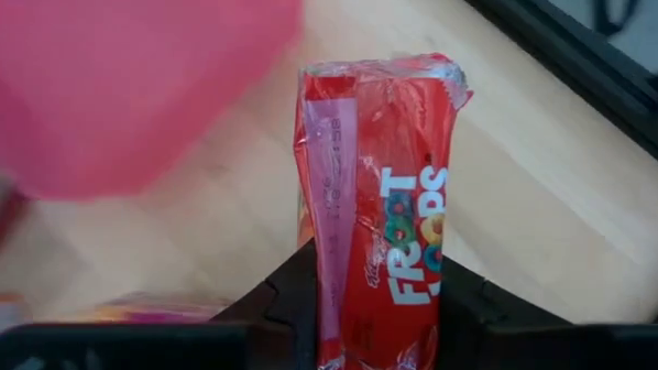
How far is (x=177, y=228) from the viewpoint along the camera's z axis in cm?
22.6

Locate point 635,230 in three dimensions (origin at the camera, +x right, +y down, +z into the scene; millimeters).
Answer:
(191, 28, 220)

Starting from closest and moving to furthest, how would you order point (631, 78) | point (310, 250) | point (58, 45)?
point (310, 250)
point (631, 78)
point (58, 45)

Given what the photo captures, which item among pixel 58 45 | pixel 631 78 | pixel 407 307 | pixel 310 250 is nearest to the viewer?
pixel 407 307

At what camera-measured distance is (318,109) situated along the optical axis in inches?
2.97

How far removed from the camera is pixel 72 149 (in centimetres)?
23.0

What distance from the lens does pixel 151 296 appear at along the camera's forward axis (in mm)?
220

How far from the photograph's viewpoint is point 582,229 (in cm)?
22.1

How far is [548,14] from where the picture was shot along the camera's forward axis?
231 mm

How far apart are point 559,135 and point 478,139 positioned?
53 mm

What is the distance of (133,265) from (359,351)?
199 mm

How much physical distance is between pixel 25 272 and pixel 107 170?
0.082 meters

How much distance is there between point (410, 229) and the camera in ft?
0.227

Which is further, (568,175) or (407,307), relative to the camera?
(568,175)

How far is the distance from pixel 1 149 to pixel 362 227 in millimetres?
264

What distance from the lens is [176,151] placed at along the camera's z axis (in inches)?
9.08

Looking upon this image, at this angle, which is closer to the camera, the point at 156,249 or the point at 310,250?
the point at 310,250

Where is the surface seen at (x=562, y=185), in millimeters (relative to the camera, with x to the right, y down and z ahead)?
(148, 0, 225)

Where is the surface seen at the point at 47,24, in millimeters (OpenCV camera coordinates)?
(-194, -111, 241)

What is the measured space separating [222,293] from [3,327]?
0.136m

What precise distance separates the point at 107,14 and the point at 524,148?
0.969 ft

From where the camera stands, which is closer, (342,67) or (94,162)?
(342,67)

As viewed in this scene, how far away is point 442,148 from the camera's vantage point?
69 mm
